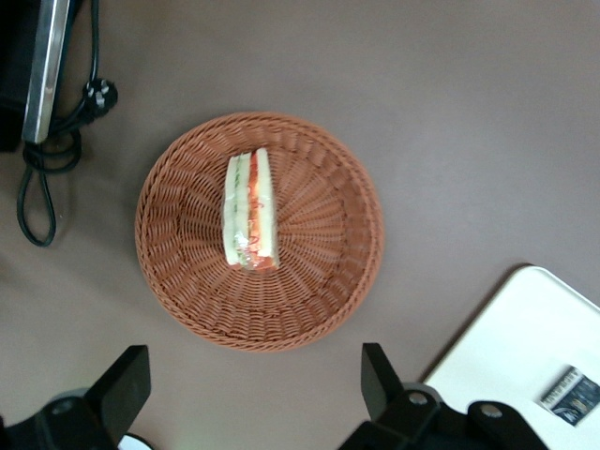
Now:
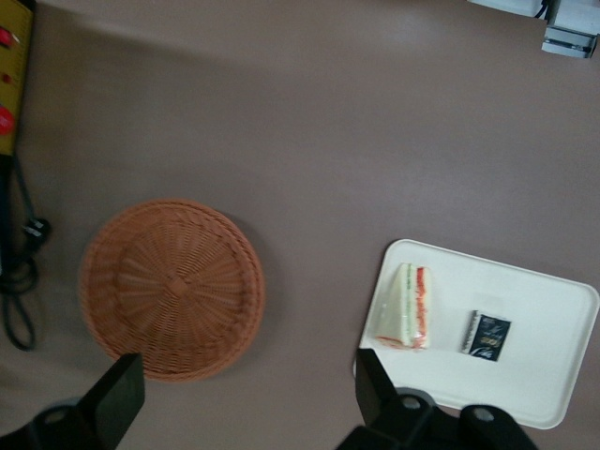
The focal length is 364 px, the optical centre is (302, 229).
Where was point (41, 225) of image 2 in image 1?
[107, 90]
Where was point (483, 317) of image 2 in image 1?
[584, 378]
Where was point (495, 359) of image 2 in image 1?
[574, 424]
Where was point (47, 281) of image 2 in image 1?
[89, 168]
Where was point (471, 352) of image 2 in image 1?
[553, 410]
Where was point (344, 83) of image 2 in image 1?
[559, 53]
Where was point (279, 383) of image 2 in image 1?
[332, 376]
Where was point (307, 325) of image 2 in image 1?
[390, 324]
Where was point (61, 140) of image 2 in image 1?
out of view
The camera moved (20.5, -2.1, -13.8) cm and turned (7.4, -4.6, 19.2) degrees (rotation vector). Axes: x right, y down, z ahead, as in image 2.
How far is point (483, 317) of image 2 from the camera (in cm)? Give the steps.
Match in image 1: (584, 378)
Lens distortion: small
Corrected for the turn = (584, 378) rotated by (-7.4, 4.6, -19.2) degrees = (696, 327)
Disparity in x = 696 - 483 = 213 px
Pixels from centre = 696 - 302 = 394 px
Depth = (focal length * move right - pixels from centre * move ahead) / disparity = (364 * 20.5 - 394 * (-13.8)) / 213 = (7462 - (-5437.2)) / 213 = 12899.2 / 213 = 60.6 cm
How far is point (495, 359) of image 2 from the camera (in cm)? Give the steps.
Match in image 1: (574, 424)
Lens distortion: small
Corrected for the turn = (574, 424) rotated by (-7.4, 4.6, -19.2) degrees = (710, 382)
Disparity in x = 710 - 495 = 215 px
Pixels from centre = 710 - 302 = 408 px
Depth = (focal length * move right - pixels from centre * move ahead) / disparity = (364 * 20.5 - 408 * (-13.8)) / 215 = (7462 - (-5630.4)) / 215 = 13092.4 / 215 = 60.9 cm
